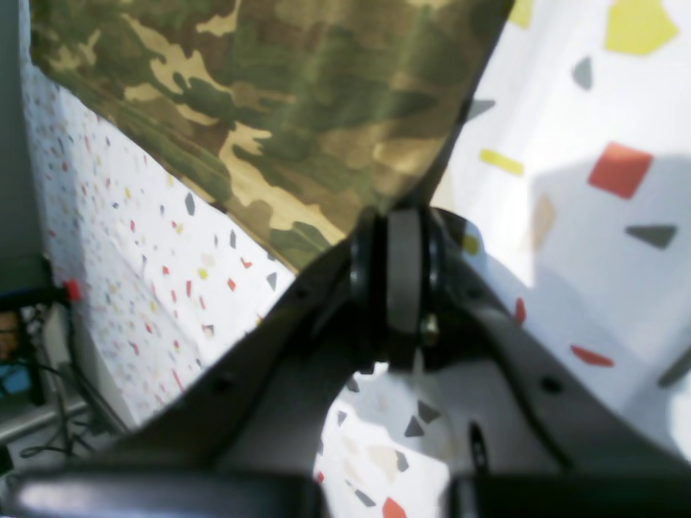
Prompt: Distance of the shirt at column 275, row 107 from the lens?
Response: 16.7 cm

Prompt: Can you tell how far the spot at pixel column 337, row 289 is from the camera?
Response: 9.3 cm

Prompt: From where the camera sits, does the spot at pixel column 687, row 96 lie nearer than the spot at pixel column 375, row 232? True or false?
Response: true

Prompt: i need the depth for the spot at pixel column 658, row 128
Response: 7.2 cm

Prompt: The spot at pixel column 259, row 100 — depth?
Response: 17.4 cm

Prompt: Need depth of the spot at pixel column 386, row 394 from the camera.
Response: 14.8 cm

Prompt: What's the depth of the spot at pixel column 581, row 236 in this frame?
Response: 8.6 cm

